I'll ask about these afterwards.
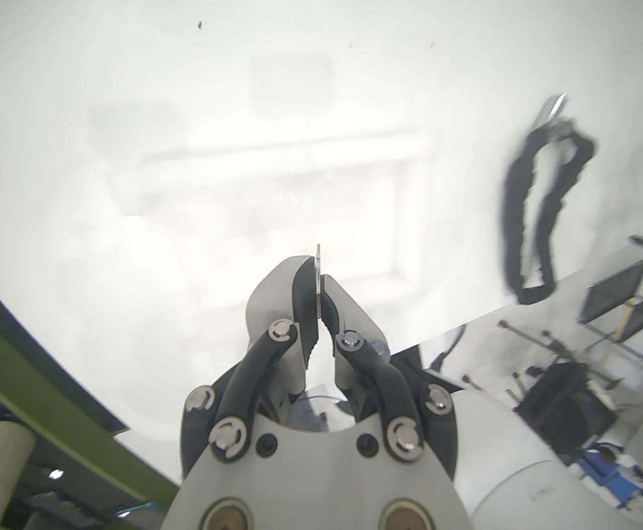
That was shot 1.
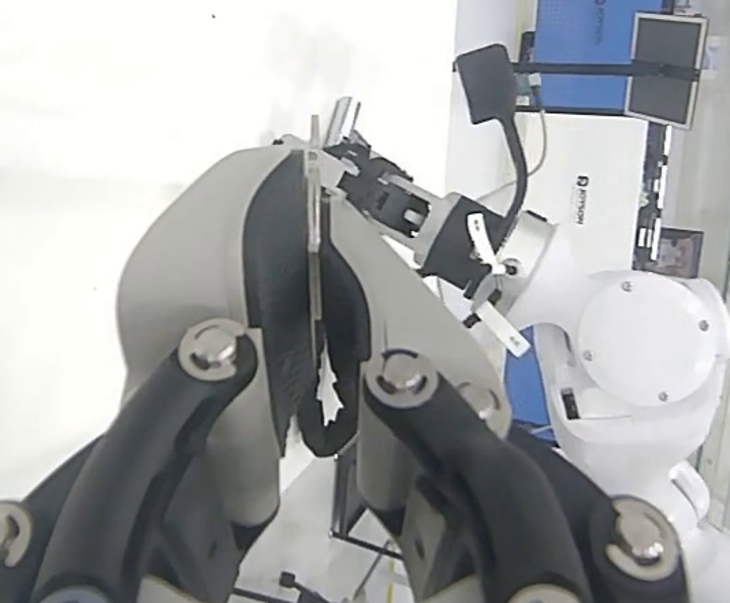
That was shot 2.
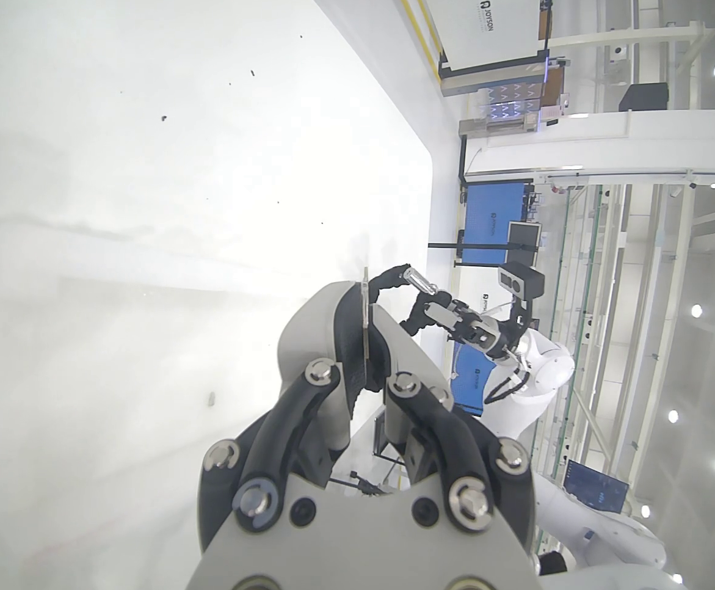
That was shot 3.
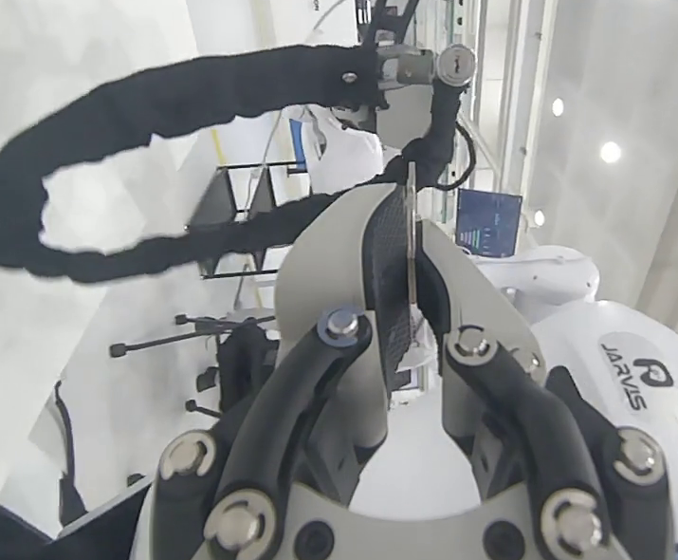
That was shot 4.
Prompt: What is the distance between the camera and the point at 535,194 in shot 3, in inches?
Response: 155.7 inches

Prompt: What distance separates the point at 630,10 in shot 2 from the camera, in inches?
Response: 147.2 inches

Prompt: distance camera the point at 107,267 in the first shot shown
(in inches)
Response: 8.1 inches

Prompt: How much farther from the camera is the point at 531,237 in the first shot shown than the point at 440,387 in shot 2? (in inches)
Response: 9.7 inches

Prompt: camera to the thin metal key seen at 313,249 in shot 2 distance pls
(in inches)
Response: 4.9 inches

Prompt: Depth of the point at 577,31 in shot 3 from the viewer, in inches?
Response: 120.7 inches

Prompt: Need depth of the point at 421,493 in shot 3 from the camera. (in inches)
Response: 2.3 inches

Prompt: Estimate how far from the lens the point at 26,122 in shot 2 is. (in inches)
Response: 9.3 inches

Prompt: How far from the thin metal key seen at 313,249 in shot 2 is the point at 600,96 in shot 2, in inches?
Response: 158.0 inches

